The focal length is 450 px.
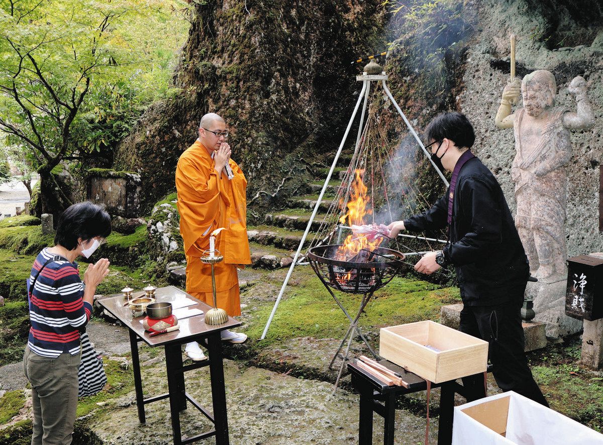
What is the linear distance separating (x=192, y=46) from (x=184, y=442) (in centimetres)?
1155

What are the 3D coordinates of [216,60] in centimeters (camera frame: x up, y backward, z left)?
(424, -1190, 223)

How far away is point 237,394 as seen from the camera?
4.25 metres

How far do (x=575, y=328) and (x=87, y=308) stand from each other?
490 cm

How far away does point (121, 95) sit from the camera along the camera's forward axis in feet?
42.9

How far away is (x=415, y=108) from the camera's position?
7934mm

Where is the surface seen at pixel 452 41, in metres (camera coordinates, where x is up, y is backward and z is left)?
(2.93, -7.38, -2.45)

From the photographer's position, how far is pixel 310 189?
11.1 m

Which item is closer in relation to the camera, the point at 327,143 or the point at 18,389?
the point at 18,389

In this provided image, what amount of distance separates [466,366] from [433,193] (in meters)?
5.41

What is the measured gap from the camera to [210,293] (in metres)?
5.23

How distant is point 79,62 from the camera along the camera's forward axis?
9.07m

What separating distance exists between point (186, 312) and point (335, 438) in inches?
59.7

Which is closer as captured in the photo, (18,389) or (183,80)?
(18,389)

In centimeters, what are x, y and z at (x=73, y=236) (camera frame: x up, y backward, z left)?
(-9, -296, 149)

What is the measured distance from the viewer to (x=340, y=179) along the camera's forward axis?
10.1 meters

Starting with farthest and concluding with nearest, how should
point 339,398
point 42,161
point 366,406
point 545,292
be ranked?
1. point 42,161
2. point 545,292
3. point 339,398
4. point 366,406

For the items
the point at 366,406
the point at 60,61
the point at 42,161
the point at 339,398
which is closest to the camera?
the point at 366,406

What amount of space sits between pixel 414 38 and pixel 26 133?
9.65 m

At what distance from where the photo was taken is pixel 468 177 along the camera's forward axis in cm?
297

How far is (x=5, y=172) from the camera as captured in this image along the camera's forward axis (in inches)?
848

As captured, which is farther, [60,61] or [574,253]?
[60,61]

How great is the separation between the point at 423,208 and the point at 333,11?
24.5 ft
